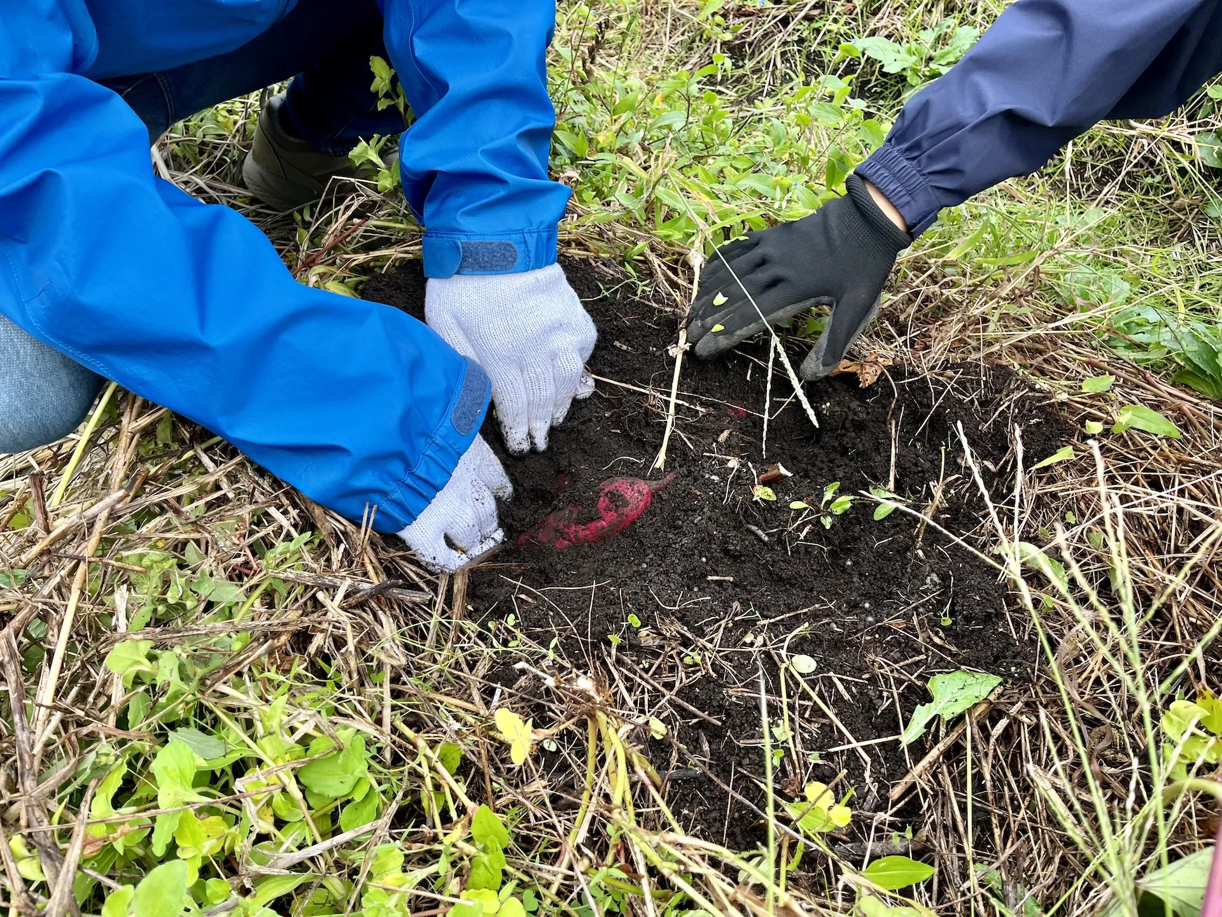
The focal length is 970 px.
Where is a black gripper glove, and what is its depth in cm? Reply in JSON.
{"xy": [800, 277], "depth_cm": 73.4}
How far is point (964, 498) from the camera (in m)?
0.69
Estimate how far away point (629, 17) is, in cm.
114.3
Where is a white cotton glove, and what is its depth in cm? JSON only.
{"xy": [519, 342], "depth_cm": 69.6}
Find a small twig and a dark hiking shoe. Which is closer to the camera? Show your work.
Small twig: pixel (762, 319), depth ≈ 73.1 cm
Dark hiking shoe: pixel (287, 164), depth ≈ 93.9 cm
Compare the depths: 73.1 < 93.9
Closer to the camera: small twig
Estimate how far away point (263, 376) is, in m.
0.59
